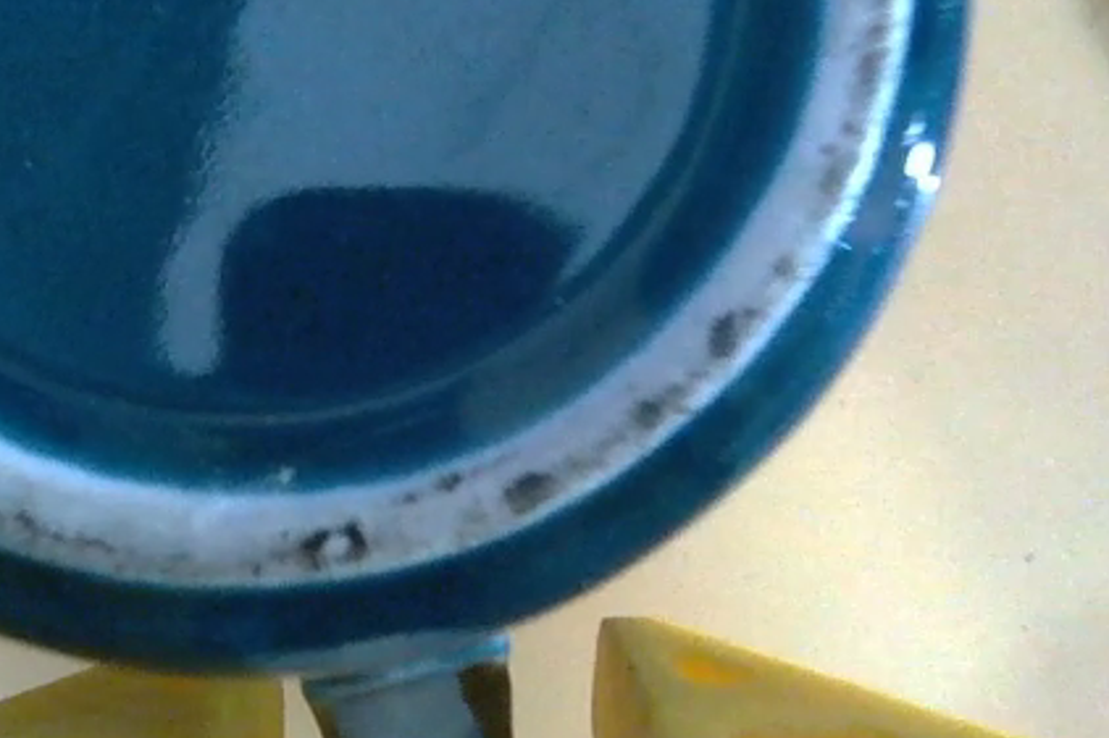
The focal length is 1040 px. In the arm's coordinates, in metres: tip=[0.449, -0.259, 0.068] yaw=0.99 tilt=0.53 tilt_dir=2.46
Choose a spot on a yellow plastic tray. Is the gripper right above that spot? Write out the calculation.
Yellow plastic tray: at (1007, 531)
Spot straight below the gripper: (439, 671)
Offset right in the picture: about 0.081 m
Offset up in the picture: about 0.004 m
Picture right, in the arm's axes = (cos(yaw), sin(yaw)) = (cos(0.99), sin(0.99)) = (0.549, 0.836)
Picture up, in the arm's axes = (-sin(yaw), cos(yaw)) = (-0.836, 0.549)
Move = offset right * picture right + offset up * picture up = 0.081 * (0.549, 0.836) + 0.004 * (-0.836, 0.549) = (0.041, 0.070) m
New position = tip + move = (0.449, -0.259) + (0.041, 0.070) = (0.490, -0.189) m
Length of the move = sqrt(0.041^2 + 0.070^2) = 0.081 m
Lined up (within 0.02 m)? 0.081 >= 0.02, so no
